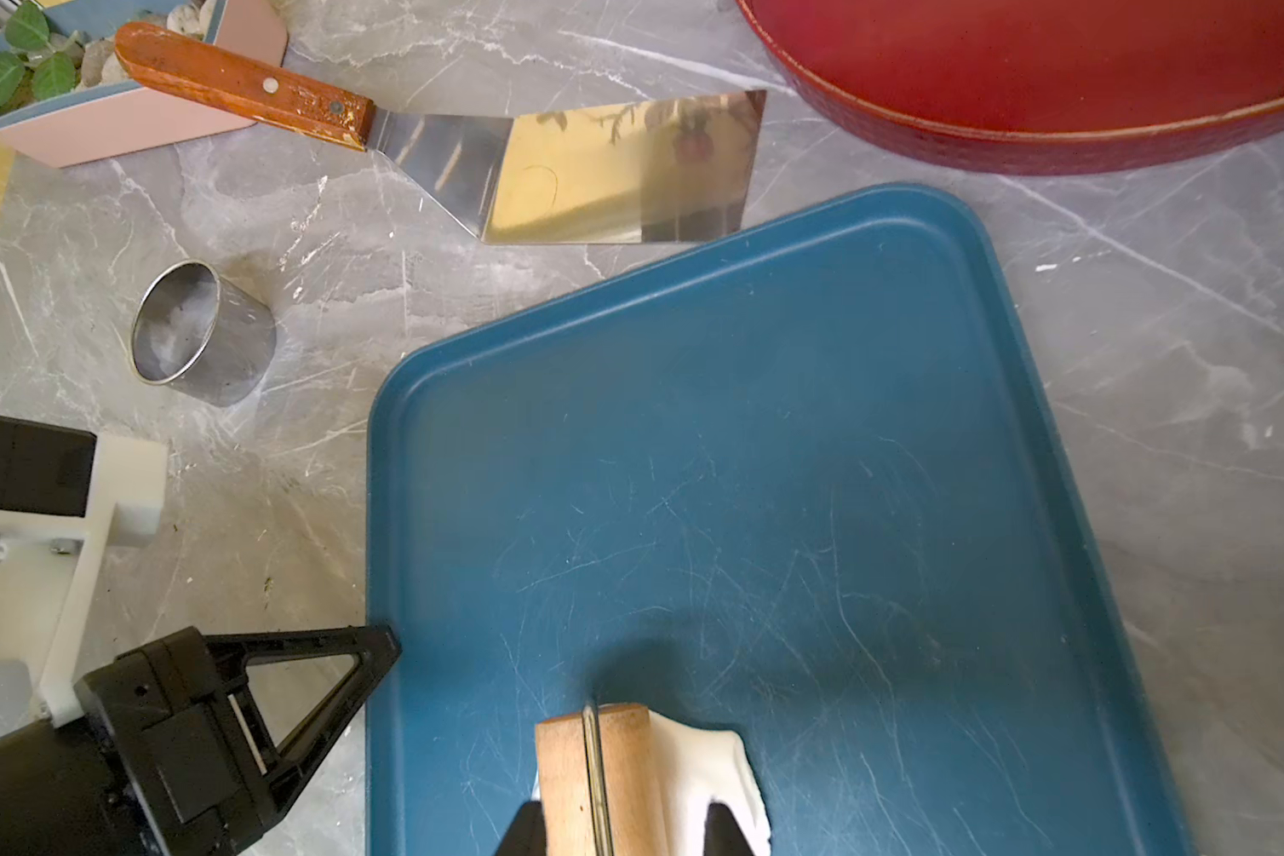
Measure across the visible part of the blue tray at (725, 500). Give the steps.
True size ≈ 26.5 cm
Opposite edges: (368, 599), (1110, 599)
Apparent size = 1110 − 368 = 742 px
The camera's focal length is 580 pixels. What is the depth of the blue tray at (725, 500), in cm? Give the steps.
Depth = focal length × true size ÷ apparent size = 580 × 26.5 ÷ 742 = 20.7 cm
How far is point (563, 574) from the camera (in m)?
0.225
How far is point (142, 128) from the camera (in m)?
0.369
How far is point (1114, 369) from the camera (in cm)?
18.4
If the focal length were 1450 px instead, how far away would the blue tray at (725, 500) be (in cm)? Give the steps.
Depth = focal length × true size ÷ apparent size = 1450 × 26.5 ÷ 742 = 51.8 cm
